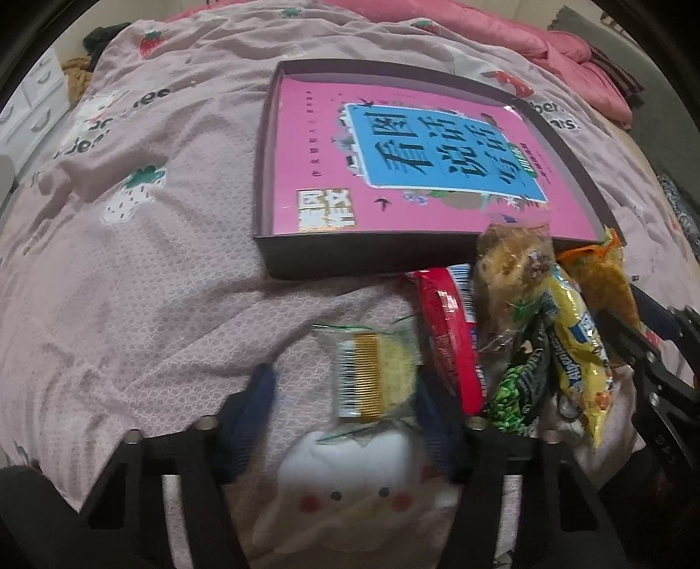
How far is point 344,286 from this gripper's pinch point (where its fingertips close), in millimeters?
41

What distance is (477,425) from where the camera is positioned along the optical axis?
7.1 cm

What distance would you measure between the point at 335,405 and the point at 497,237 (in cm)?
10.2

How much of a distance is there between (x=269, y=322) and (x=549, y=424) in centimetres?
17.0

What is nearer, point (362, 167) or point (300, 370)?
point (300, 370)

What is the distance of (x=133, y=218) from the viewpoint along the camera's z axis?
136 mm

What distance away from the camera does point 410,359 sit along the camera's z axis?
0.387 ft

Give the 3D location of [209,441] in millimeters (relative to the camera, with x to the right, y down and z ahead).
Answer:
(-40, 42, 65)

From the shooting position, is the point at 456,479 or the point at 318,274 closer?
the point at 456,479

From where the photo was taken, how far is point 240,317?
12.1 centimetres

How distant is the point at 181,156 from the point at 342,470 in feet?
0.783

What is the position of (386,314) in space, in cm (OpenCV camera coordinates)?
(2.0, 0.7, 13.0)

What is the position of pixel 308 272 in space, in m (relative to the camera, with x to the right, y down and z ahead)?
(-0.017, -0.013, 0.129)

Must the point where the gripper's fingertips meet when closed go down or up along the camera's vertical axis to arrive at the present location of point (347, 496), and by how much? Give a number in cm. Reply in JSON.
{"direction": "down", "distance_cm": 5.5}

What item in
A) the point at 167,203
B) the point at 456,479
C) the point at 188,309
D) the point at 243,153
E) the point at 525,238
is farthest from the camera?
the point at 243,153

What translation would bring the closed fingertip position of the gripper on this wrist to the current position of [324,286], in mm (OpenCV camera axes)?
(-9, -41, 0)

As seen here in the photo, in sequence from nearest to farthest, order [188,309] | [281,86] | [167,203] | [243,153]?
1. [188,309]
2. [167,203]
3. [243,153]
4. [281,86]

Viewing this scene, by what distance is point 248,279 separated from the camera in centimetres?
12.7

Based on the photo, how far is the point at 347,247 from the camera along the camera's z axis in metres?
0.114

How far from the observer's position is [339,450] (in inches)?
4.17

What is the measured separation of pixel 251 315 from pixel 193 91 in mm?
260

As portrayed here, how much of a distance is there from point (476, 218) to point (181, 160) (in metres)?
0.223

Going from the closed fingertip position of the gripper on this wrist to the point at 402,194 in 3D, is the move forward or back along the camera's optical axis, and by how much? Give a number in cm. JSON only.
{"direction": "forward", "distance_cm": 2.9}

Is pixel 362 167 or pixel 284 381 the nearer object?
pixel 284 381

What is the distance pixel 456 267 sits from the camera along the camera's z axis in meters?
0.122

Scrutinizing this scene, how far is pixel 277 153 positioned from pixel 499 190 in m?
0.167

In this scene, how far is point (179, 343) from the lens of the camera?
0.111 meters
